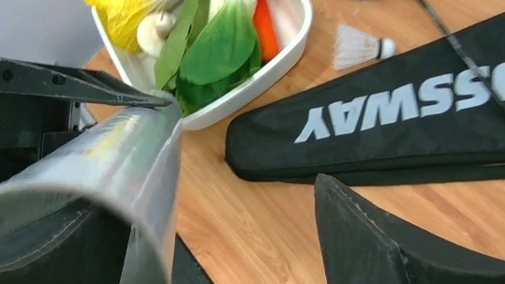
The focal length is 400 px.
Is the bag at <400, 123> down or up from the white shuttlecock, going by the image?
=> down
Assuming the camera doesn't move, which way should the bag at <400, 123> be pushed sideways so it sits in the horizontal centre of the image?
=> left
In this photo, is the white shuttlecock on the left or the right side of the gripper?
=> right
